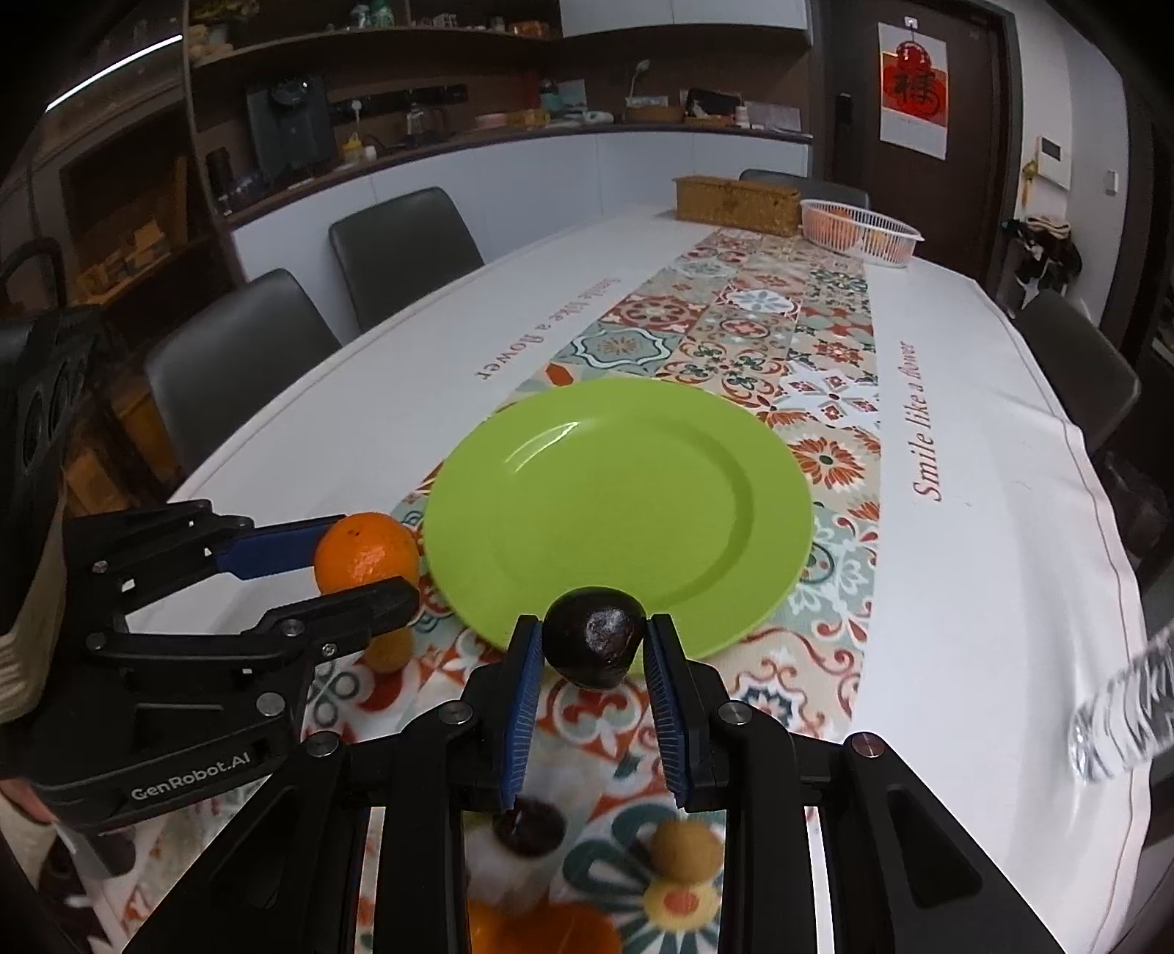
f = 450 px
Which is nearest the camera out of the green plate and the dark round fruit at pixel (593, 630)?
the dark round fruit

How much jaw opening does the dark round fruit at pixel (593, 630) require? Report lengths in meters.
roughly 0.025 meters

